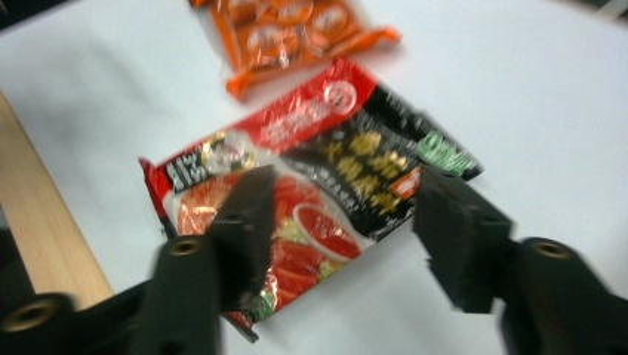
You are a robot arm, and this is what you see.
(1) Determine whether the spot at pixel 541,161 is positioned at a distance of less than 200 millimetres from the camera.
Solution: no
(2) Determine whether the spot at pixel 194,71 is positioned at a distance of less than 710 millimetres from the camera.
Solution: yes
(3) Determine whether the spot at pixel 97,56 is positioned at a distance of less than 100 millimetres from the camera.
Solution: no
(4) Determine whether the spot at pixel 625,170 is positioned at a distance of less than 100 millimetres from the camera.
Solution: no
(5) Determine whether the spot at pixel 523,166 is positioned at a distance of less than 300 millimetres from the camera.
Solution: yes
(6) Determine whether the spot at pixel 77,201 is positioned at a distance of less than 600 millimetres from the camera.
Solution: yes
